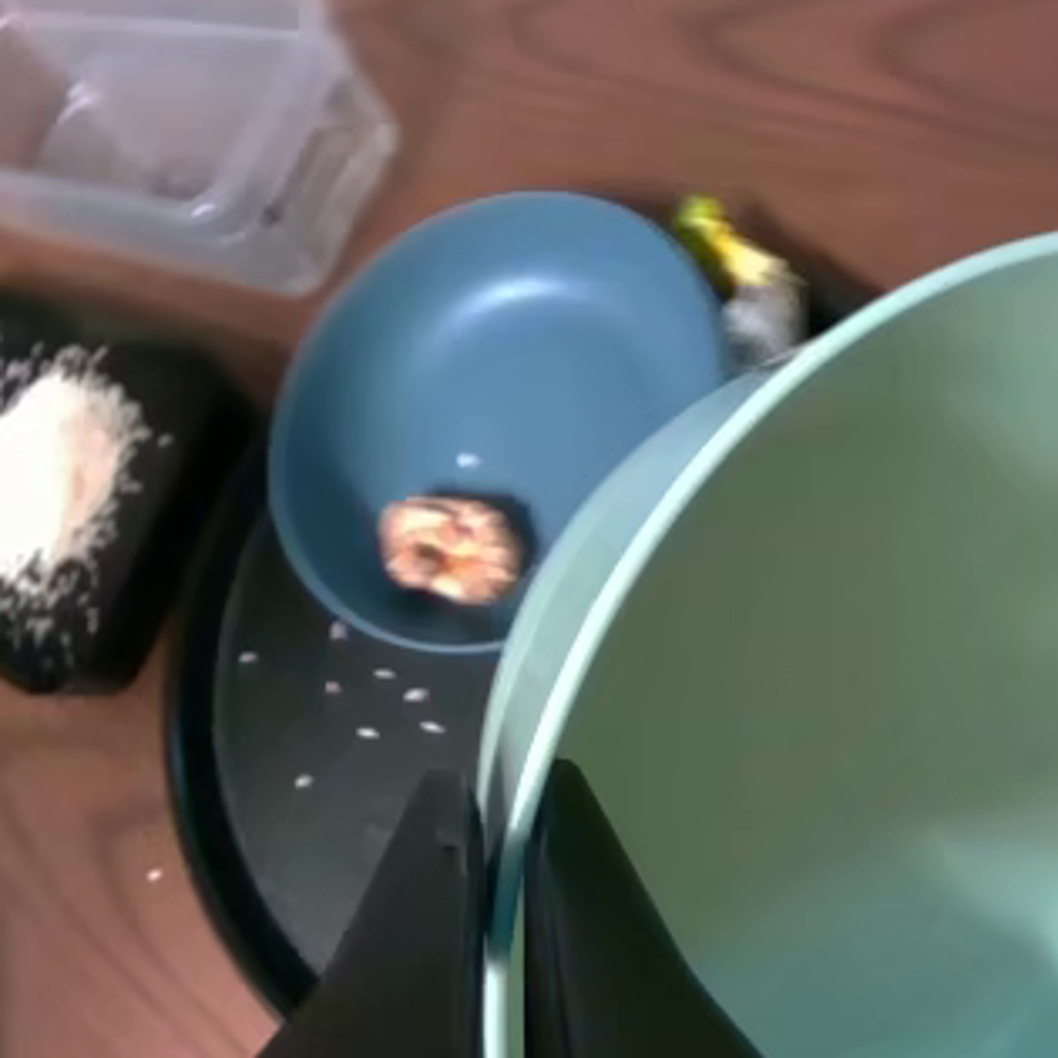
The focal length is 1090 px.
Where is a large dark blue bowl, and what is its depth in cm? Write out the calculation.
Location: (518, 344)
Endpoints: (315, 592), (634, 215)
Size in the image = √((634 − 315)² + (592 − 215)²) = 494 px
Physical size ≈ 20.6 cm
Depth = focal length × physical size ÷ size in the image = 1090 × 20.6 ÷ 494 = 45.5 cm
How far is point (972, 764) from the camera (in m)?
0.145
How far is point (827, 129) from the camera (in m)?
0.487
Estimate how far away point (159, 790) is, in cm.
50.6
